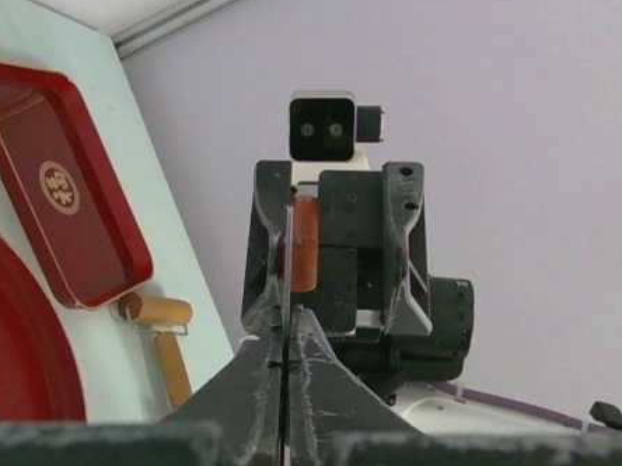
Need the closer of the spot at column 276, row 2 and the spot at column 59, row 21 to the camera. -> The spot at column 59, row 21 is closer.
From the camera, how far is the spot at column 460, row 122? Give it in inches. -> About 31.6 inches.
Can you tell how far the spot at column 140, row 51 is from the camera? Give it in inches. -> The camera is 34.6 inches from the spot at column 140, row 51.
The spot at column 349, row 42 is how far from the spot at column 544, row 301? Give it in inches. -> 17.0 inches
